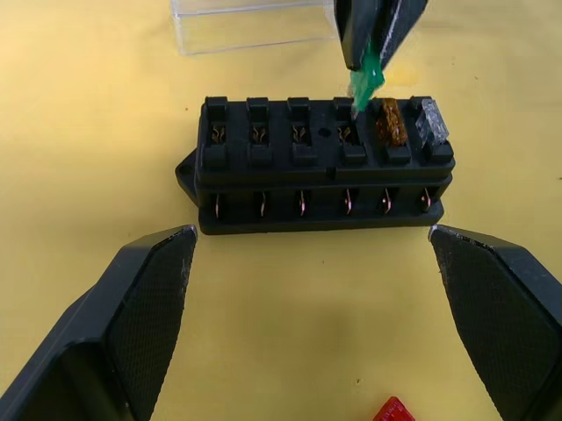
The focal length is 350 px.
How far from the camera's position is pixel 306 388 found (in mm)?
117

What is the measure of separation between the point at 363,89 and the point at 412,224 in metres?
0.07

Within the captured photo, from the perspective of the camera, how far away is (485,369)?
0.07 meters

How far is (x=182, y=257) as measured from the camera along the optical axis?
0.09m

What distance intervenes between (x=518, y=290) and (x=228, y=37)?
20.0 centimetres

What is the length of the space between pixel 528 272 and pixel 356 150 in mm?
76

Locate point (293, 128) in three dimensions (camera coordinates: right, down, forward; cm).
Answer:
(0.5, -3.3, 14.3)

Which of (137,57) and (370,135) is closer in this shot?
(370,135)

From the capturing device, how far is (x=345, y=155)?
13.1cm

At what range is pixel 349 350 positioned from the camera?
0.406 ft

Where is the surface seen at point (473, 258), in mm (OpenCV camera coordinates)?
(45, 12, 81)

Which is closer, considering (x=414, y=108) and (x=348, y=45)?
(x=348, y=45)

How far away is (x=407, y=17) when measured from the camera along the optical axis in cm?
10.2

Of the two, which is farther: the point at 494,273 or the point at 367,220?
the point at 367,220

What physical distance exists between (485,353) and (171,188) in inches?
5.25

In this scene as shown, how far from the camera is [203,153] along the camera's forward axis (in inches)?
5.11

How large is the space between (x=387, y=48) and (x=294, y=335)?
4.02 inches

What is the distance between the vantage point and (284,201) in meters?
0.14

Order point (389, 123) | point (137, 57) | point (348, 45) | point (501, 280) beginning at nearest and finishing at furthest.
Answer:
point (501, 280) → point (348, 45) → point (389, 123) → point (137, 57)

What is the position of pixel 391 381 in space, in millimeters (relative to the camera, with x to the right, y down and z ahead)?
(38, 59, 118)

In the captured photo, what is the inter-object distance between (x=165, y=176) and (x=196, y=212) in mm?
24

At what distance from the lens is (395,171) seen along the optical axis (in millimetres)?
134

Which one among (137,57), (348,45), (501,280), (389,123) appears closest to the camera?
(501,280)
